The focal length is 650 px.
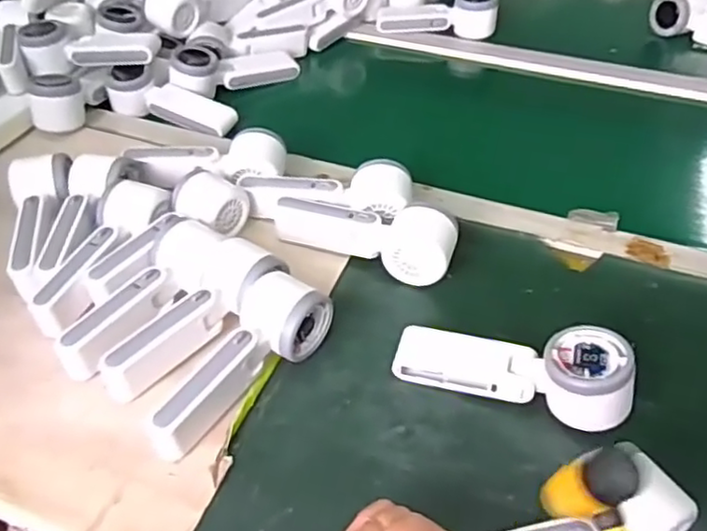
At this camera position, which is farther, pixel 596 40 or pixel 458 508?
pixel 596 40

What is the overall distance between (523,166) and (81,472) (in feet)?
2.592

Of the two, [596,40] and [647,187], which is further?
[596,40]

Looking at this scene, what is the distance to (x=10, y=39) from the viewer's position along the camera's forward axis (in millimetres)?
757

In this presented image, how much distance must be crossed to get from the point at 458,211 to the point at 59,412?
0.403 metres

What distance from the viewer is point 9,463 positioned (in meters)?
0.452

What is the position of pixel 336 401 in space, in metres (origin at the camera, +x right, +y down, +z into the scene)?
(-0.013, 0.103, 0.496)

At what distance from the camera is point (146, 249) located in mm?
547

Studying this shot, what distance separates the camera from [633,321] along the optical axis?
557 millimetres

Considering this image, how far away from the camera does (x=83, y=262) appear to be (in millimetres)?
540

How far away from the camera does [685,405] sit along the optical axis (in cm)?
49.6

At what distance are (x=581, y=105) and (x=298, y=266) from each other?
549 millimetres

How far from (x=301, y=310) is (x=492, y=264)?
203 mm

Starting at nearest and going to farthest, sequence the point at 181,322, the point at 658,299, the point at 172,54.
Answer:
the point at 181,322 → the point at 658,299 → the point at 172,54

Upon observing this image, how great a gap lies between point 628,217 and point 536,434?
59.4cm

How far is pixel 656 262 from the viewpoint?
0.612 m

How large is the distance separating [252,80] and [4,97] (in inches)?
11.66

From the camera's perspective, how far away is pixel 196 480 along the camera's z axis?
44.2 cm

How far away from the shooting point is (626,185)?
3.152 ft

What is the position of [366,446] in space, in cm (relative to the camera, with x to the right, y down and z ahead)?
(0.9, 13.0, 47.1)

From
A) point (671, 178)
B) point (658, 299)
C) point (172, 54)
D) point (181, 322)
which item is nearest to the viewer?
point (181, 322)

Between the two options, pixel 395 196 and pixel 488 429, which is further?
pixel 395 196

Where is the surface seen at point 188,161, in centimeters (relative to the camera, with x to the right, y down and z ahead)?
(-16.7, -10.5, 64.9)
